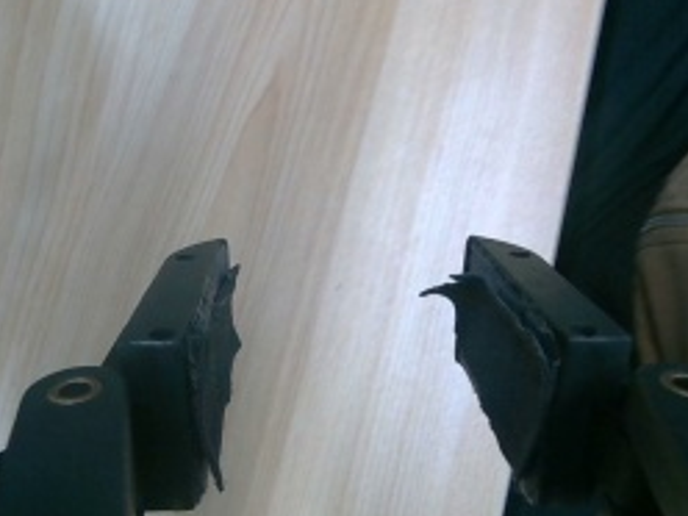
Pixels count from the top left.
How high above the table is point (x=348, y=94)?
0.0 centimeters
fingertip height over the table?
11.2 centimeters
